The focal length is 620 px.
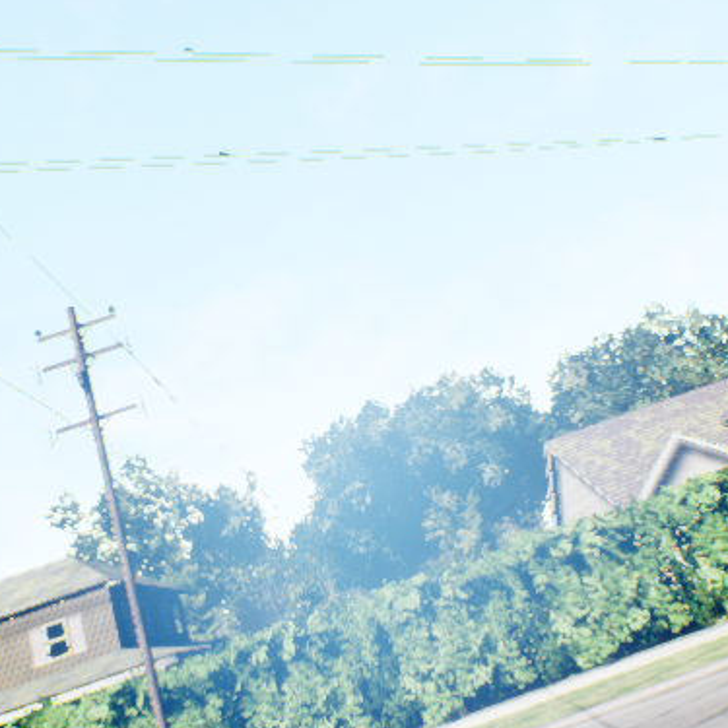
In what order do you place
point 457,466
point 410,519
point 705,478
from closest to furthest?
1. point 705,478
2. point 410,519
3. point 457,466

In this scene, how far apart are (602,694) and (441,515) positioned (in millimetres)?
28080

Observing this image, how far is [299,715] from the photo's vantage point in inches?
518

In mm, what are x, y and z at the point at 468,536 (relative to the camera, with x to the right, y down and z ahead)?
(6231, 10650, 36545)

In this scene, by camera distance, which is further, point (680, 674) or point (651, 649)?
point (651, 649)

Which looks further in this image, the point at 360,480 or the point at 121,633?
the point at 360,480

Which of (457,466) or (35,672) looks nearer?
(35,672)

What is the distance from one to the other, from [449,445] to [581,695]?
63.5 meters

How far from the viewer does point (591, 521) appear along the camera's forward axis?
14.5m

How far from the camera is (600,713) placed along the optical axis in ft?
32.8

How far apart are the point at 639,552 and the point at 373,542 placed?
1804 inches

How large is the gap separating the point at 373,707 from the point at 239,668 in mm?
3183

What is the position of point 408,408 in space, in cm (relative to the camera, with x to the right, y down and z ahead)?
(558, 643, 7950)

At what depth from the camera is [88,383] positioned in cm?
1465

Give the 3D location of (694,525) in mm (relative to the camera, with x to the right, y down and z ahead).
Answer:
(7746, 3922, 14571)

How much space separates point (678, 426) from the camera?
28.9 m

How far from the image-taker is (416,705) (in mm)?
13310

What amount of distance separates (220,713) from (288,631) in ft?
7.55

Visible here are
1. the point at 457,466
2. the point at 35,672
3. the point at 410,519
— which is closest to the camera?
the point at 35,672

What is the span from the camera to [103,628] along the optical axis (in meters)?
25.5

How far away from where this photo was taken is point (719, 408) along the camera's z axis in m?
29.0

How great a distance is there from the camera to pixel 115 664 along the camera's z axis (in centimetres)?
2299

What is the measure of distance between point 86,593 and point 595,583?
71.8ft
